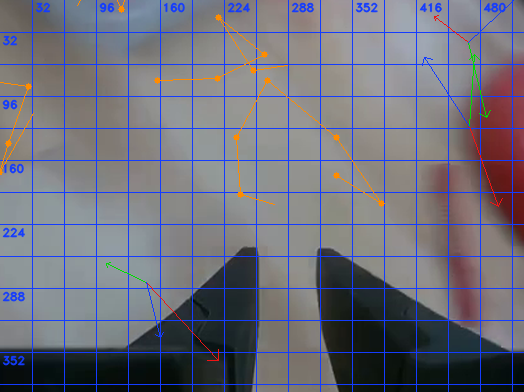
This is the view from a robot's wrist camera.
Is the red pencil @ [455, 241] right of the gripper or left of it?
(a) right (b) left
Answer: a
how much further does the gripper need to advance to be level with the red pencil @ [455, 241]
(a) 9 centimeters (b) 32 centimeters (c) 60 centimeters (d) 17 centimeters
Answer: a
